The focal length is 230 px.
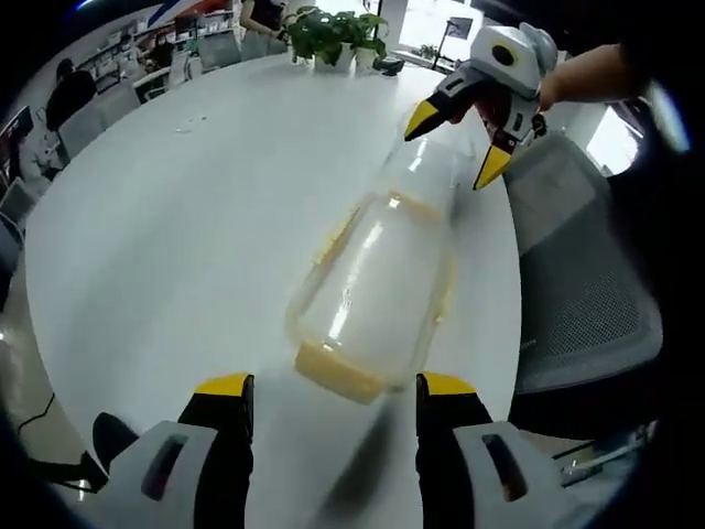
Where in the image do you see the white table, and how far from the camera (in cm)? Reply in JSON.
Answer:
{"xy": [176, 220], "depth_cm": 20.8}

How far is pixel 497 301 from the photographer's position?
0.670 ft

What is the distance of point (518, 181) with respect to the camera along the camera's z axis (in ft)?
1.166

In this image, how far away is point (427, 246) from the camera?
0.228 metres

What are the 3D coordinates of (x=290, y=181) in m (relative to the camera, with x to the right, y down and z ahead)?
(-0.065, -0.100, 0.255)

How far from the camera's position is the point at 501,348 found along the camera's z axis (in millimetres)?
177

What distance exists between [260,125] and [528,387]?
21.28 inches

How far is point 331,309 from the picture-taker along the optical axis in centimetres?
18.2

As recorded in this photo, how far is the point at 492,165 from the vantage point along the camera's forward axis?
16.3 centimetres

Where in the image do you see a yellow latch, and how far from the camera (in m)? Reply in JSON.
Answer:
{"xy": [336, 375], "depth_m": 0.155}

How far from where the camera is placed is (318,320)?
0.176 metres

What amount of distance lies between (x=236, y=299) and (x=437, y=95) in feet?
0.902

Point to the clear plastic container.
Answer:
(375, 281)

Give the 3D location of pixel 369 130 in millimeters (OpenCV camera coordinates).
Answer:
(41, -235, 354)

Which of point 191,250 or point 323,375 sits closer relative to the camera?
point 323,375

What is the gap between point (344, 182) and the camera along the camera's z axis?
264 millimetres

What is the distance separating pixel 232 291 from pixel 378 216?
0.525 feet

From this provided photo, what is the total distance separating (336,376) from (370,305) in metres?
0.063

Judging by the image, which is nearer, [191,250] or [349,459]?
[349,459]
